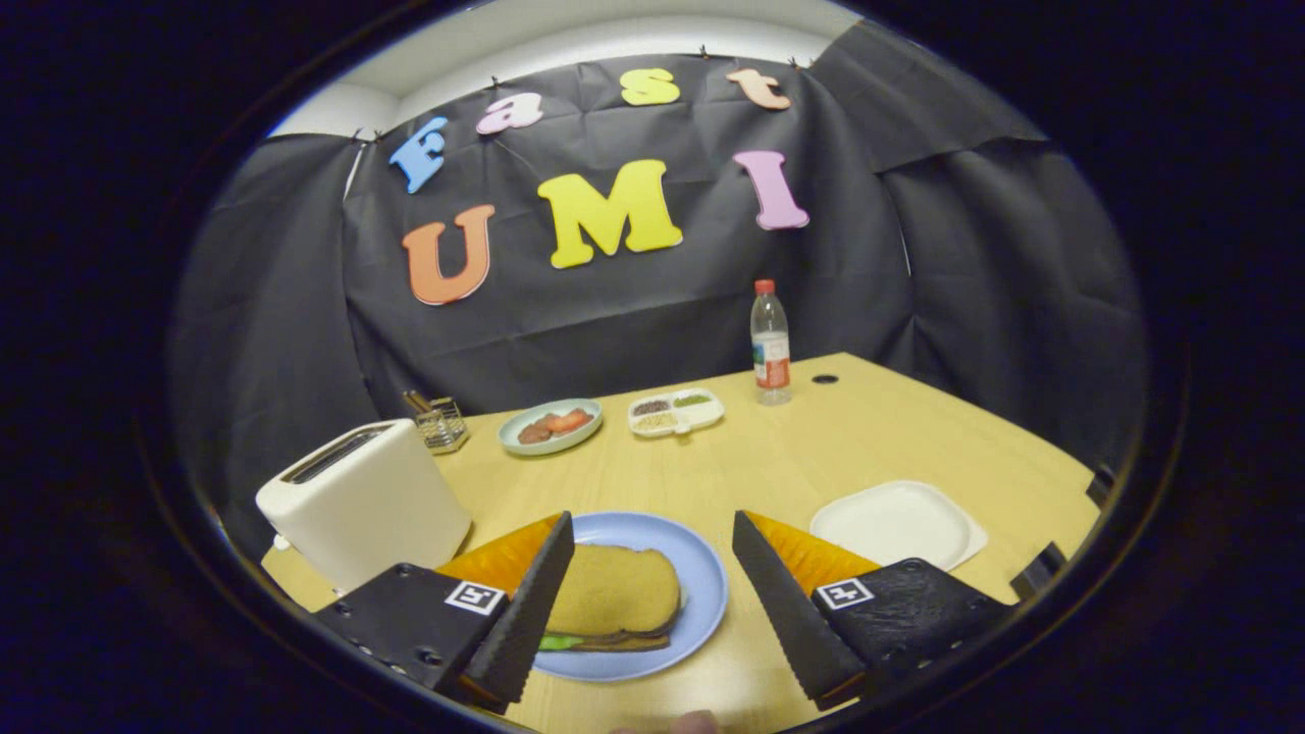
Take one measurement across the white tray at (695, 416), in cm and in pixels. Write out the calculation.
Actual size: about 17.2 cm
Opposite edges: (628, 422), (722, 403)
Apparent size = sqrt((722 - 628)^2 + (422 - 403)^2) = 96 px
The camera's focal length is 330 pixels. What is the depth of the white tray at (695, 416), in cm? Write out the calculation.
Distance from the camera = focal length * actual size / apparent size = 330 * 17.2 / 96 = 59.1 cm
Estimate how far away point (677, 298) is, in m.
0.848
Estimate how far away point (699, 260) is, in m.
0.827
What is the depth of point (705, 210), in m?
0.796
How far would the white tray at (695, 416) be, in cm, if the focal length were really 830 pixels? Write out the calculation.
Distance from the camera = focal length * actual size / apparent size = 830 * 17.2 / 96 = 148.7 cm
